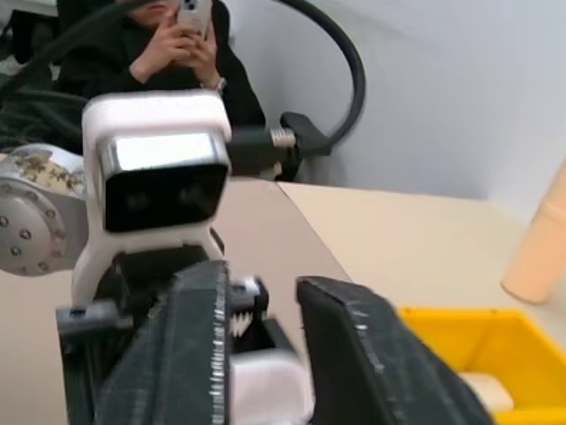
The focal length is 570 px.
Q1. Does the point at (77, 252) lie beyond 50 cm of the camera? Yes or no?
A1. No.

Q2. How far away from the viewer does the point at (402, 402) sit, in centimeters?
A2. Roughly 6.4 cm.

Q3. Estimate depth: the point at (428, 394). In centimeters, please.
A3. Roughly 6.6 cm.

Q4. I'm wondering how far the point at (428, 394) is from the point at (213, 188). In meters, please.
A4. Roughly 0.133 m.

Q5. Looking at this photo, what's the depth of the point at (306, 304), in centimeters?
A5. Roughly 9.4 cm.

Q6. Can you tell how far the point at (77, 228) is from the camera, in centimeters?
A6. Roughly 26.8 cm.

